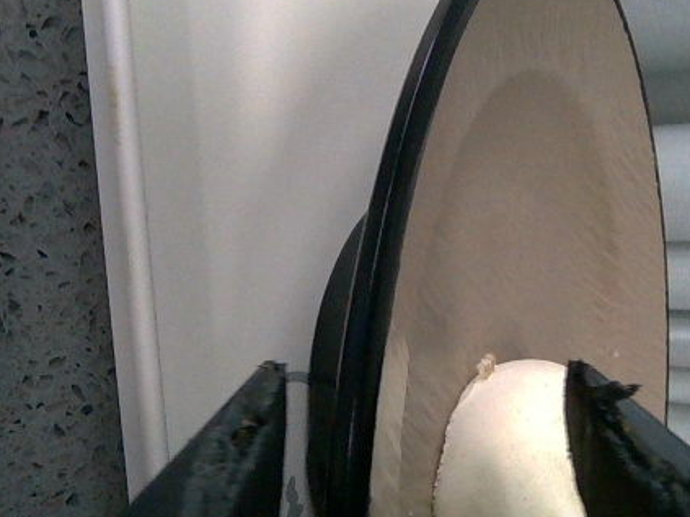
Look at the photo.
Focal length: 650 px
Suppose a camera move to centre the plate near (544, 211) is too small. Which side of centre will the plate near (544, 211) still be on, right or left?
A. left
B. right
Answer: B.
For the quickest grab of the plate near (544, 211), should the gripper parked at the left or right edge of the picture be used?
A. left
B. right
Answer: B.
